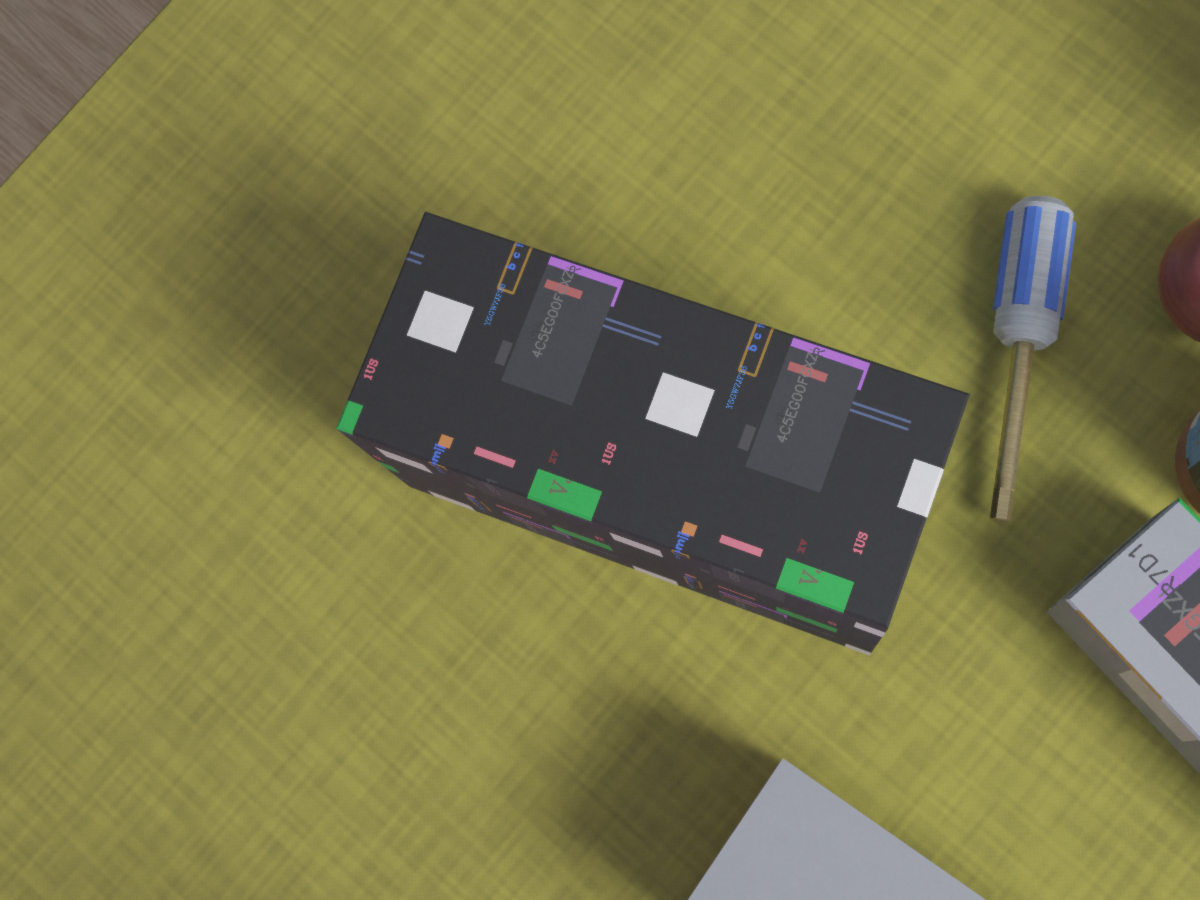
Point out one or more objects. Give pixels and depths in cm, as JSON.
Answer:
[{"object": "screwdriver", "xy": [1027, 316], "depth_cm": 51.5}]

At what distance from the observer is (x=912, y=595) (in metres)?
0.523

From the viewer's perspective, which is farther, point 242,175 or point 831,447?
point 242,175

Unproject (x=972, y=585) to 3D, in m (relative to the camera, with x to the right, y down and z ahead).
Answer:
(0.118, 0.043, 0.521)

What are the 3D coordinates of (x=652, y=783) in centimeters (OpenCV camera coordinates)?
(1.7, 10.5, 52.0)

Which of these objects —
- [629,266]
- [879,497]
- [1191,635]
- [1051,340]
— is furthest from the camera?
[629,266]

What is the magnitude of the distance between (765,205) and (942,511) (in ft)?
0.388

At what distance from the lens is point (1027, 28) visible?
21.87 inches

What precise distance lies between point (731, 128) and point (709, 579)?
0.170 meters

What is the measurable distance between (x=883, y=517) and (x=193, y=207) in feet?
0.913

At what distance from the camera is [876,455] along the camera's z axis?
437 mm

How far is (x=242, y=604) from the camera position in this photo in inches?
21.48

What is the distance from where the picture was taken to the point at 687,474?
442mm

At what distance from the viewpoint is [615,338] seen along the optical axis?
452 millimetres

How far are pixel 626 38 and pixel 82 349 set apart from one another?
0.711 feet

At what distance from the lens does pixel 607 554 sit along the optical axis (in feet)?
1.699

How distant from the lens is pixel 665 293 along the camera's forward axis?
453 mm

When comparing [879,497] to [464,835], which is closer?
[879,497]
